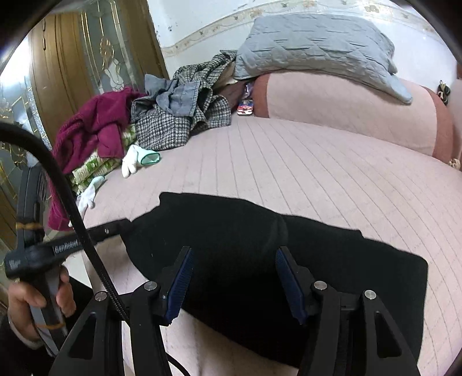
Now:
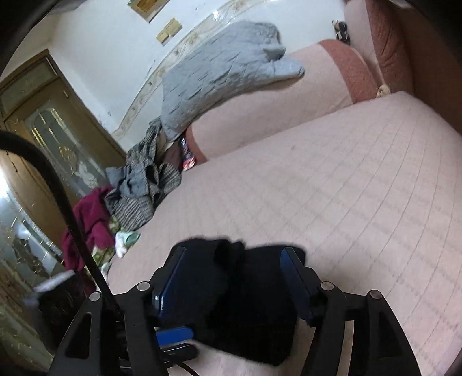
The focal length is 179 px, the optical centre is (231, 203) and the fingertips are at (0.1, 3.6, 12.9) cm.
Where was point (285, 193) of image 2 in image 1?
[391, 200]
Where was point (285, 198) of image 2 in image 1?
[391, 205]
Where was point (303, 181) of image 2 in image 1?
[406, 199]
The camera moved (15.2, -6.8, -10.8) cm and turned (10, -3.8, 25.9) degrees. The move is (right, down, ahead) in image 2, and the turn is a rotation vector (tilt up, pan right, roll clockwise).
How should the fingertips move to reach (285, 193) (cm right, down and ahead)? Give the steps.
Same point in image 1: (391, 200)
Lens distortion: too large to triangulate
Depth ≈ 30.0 cm
Right of the camera ≈ 9.4 cm
Down from the camera ≈ -1.8 cm
Offset = (right, down, depth) - fingertips = (9.4, -1.8, 30.0) - (0.1, 3.6, 12.9) = (9.3, -5.4, 17.1) cm
Between the fingers? no
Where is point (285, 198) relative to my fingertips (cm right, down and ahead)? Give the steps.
Same point in image 1: (391, 205)
Lens distortion: too large to triangulate
Depth ≈ 29.1 cm
Right of the camera ≈ 9.1 cm
Down from the camera ≈ -0.9 cm
Offset = (right, down, depth) - fingertips = (9.1, -0.9, 29.1) - (0.1, 3.6, 12.9) = (9.0, -4.5, 16.2) cm
Between the fingers? no
